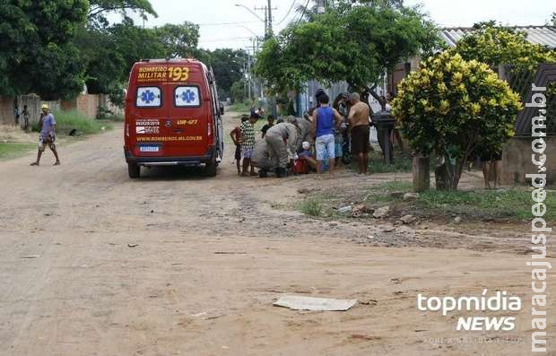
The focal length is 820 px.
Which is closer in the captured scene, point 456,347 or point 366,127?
point 456,347

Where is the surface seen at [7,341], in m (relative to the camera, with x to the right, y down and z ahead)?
(-1.87, 1.13, 5.65)

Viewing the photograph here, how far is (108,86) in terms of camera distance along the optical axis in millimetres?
59875

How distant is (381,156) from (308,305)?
1391 cm

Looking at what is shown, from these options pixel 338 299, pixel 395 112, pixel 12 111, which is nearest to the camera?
pixel 338 299

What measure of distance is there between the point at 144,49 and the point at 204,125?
4090 centimetres

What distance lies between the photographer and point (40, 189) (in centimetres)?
1616

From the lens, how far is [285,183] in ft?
53.1

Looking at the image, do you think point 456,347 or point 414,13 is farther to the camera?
point 414,13

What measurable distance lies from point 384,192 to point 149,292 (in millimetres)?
6575

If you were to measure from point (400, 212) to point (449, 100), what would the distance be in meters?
1.69

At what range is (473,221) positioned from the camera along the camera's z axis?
33.6ft

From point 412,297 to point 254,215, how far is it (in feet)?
18.5

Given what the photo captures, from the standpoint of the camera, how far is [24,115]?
4103cm

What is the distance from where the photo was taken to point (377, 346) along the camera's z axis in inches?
208

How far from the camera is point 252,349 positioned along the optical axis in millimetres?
5324

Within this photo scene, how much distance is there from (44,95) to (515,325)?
3864 centimetres

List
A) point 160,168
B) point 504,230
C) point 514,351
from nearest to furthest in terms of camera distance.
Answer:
point 514,351 < point 504,230 < point 160,168

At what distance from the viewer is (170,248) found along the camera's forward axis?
9.04 m

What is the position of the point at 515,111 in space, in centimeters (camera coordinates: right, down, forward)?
(328, -92, 1128)

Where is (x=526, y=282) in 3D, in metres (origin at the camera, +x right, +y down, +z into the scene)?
(2.03, 0.85, 6.65)

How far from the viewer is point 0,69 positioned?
3556 cm

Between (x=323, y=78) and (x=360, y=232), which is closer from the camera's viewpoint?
(x=360, y=232)
